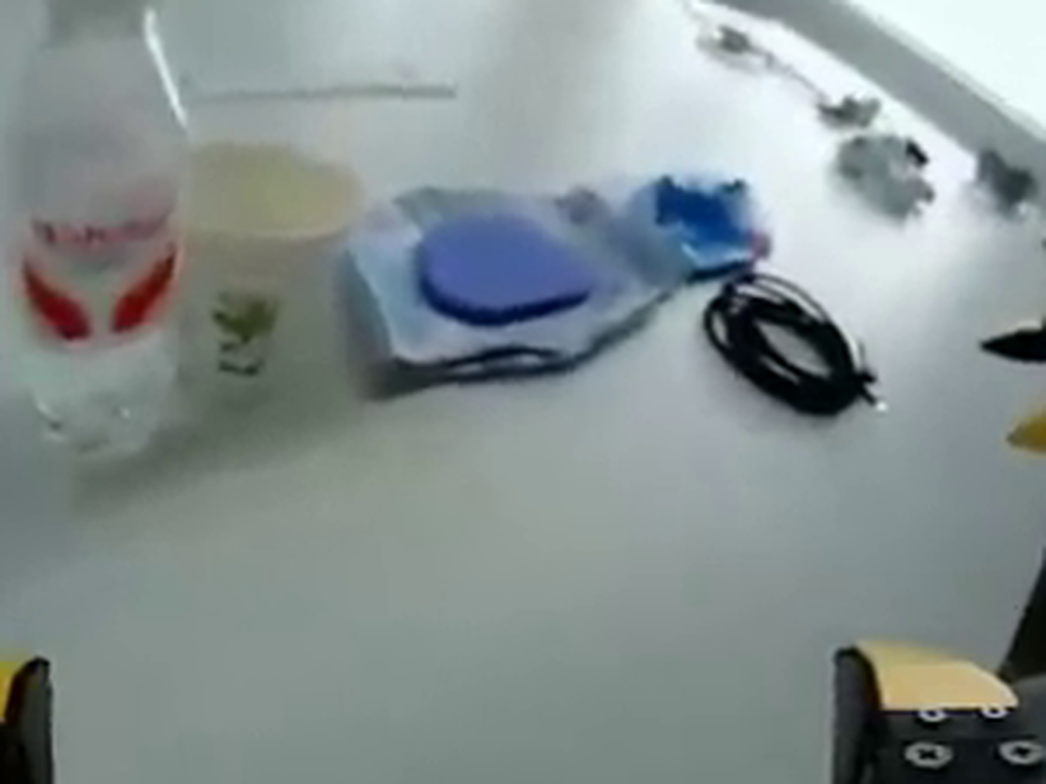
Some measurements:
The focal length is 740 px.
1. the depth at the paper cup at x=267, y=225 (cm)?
About 25 cm.
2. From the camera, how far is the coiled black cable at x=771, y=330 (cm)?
About 44 cm.
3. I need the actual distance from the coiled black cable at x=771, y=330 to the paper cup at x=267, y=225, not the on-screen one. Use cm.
About 34 cm.
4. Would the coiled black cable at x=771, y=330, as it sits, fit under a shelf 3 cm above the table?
Yes.
